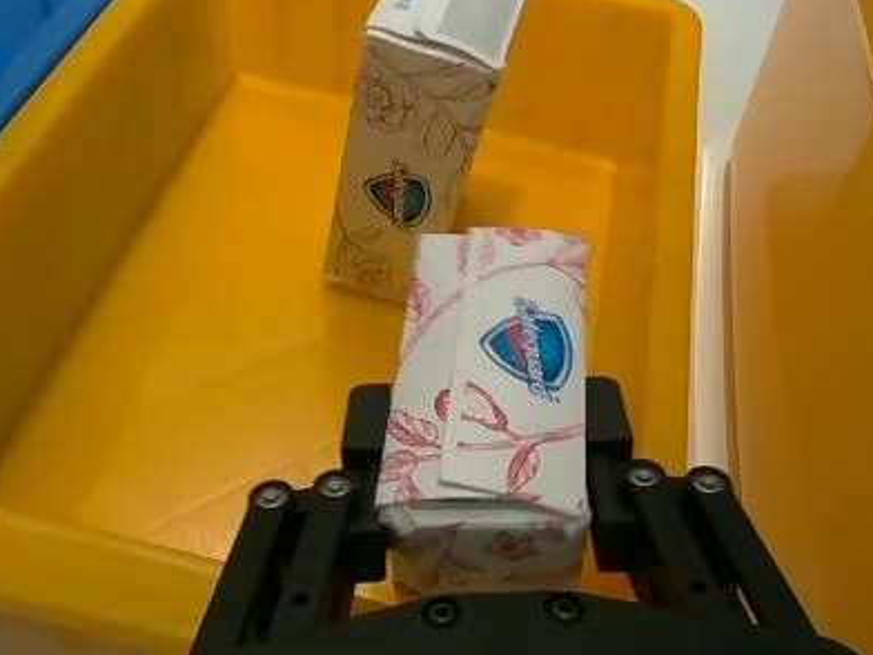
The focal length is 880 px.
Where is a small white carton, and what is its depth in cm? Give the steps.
Location: (491, 395)
Edges: (390, 411), (583, 409)
Span in pixels = sqrt((583 - 390)^2 + (411 - 409)^2) = 193 px
True span: about 3.4 cm
Distance = focal length * true span / span in pixels = 880 * 3.4 / 193 = 15.5 cm
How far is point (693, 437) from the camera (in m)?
0.27
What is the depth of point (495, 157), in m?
0.33
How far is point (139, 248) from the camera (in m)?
0.28
